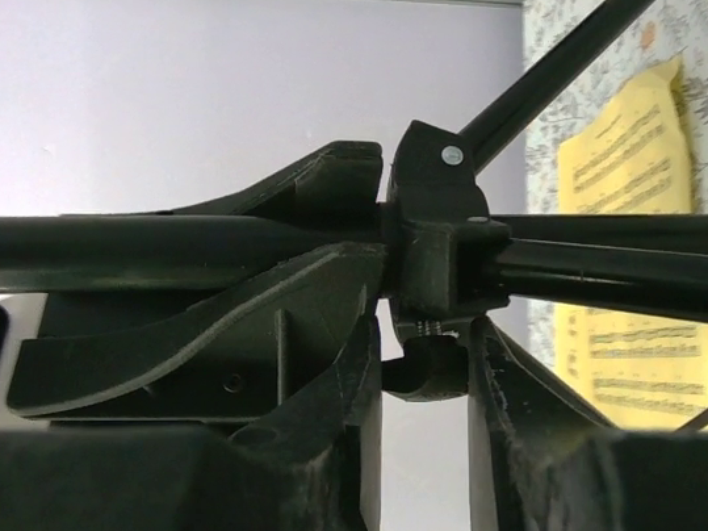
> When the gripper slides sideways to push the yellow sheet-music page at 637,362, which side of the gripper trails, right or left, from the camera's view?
left
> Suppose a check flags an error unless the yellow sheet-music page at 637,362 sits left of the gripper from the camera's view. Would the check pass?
no
